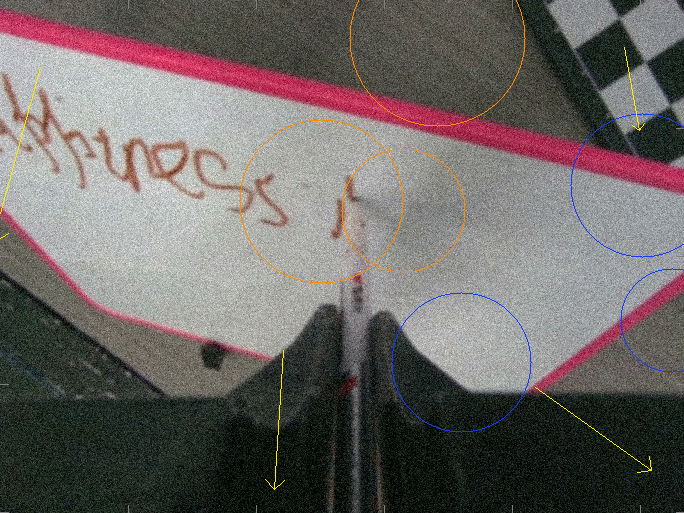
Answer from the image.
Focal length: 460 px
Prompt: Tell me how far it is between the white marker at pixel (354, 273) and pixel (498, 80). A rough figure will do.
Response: 11 inches

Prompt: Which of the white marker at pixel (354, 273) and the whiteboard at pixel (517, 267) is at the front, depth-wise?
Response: the white marker

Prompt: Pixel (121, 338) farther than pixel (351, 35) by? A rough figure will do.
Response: 3 inches

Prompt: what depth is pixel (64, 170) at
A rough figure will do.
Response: 9 inches

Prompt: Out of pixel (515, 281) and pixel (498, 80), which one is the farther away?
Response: pixel (498, 80)

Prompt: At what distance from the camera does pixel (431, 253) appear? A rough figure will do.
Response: 8 inches

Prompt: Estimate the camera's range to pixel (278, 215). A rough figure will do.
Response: 8 inches

